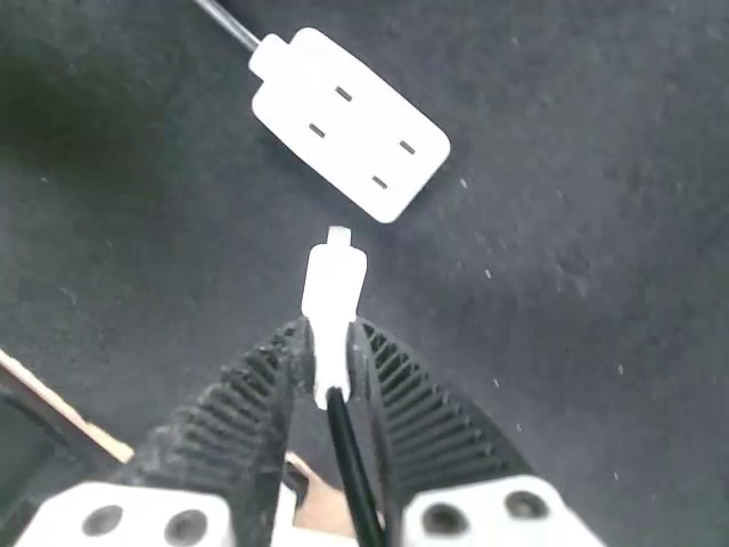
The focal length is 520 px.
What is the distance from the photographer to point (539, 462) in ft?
0.65

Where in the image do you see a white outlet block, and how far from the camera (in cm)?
[350,140], 15.4 cm

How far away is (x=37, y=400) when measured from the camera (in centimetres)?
18.9

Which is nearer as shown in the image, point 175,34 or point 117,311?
point 175,34

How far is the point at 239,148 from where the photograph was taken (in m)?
0.16

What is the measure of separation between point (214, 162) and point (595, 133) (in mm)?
117

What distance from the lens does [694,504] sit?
205 millimetres

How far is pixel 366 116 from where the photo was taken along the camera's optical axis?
15.2cm

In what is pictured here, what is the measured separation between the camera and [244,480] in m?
0.08

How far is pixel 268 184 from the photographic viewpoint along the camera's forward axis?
6.44 inches

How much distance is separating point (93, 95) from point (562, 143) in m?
0.14

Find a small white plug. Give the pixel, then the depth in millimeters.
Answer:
(336, 286), 143 millimeters

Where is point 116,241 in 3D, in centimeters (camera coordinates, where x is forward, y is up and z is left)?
(17.0, 0.8, 7.9)

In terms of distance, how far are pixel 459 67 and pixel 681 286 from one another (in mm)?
105

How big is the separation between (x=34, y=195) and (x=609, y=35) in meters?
0.18

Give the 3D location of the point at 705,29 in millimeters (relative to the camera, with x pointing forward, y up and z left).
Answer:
(148, 68, -100)

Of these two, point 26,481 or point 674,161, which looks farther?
point 26,481

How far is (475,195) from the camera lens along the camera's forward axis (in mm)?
164

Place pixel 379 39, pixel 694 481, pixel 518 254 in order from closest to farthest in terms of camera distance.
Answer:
pixel 379 39 → pixel 518 254 → pixel 694 481
